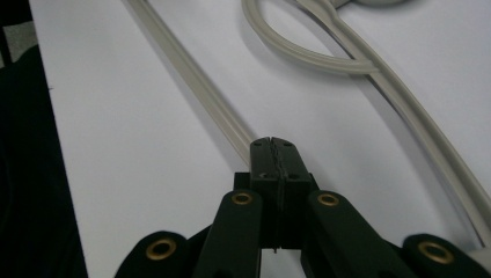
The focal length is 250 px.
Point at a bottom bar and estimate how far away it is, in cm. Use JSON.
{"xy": [197, 81], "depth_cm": 16.8}
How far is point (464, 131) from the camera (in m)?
0.131
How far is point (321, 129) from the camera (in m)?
0.137
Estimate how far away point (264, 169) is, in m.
0.080
